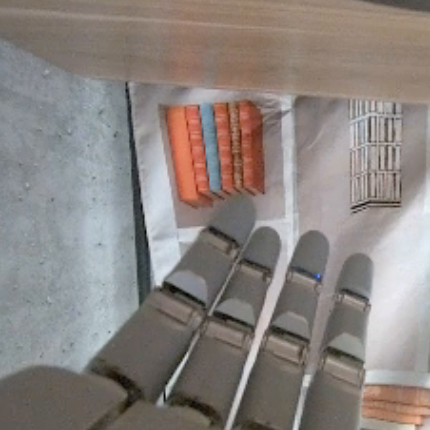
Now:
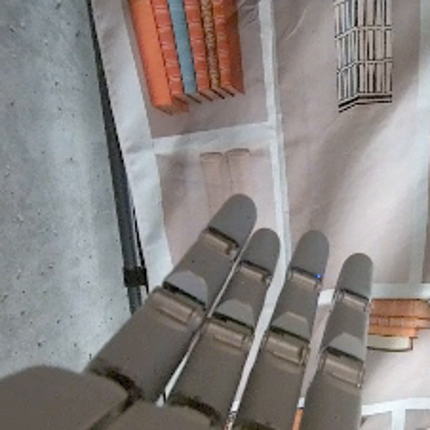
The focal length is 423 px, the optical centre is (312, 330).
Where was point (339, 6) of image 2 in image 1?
[354, 125]
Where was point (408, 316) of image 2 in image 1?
[414, 404]
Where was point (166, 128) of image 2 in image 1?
[190, 220]
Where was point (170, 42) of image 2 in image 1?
[200, 147]
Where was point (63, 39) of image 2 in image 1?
[103, 139]
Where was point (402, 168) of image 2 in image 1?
[409, 265]
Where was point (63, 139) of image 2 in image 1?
[95, 226]
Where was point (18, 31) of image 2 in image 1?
[64, 136]
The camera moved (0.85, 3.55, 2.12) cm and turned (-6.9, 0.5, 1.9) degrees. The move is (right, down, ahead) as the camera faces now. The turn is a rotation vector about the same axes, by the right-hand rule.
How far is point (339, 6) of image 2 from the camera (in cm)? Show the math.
Same point in image 1: (354, 125)
Lens distortion: small, but non-square pixels can throw off triangulation
Depth by eye ≈ 46.8 cm
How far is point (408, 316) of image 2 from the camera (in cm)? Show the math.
Same point in image 1: (414, 404)
Lens distortion: small, but non-square pixels can throw off triangulation
Depth by eye ≈ 54.9 cm
